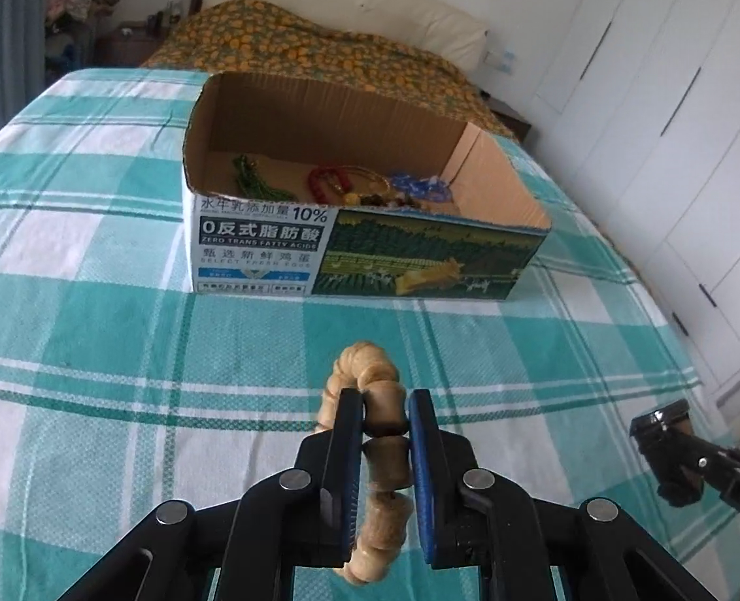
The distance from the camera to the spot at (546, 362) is 13 in.
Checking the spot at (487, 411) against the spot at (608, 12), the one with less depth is the spot at (487, 411).
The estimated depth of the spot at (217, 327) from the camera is 10 in.
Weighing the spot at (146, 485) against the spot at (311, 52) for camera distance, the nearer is the spot at (146, 485).
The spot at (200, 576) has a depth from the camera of 2 in.
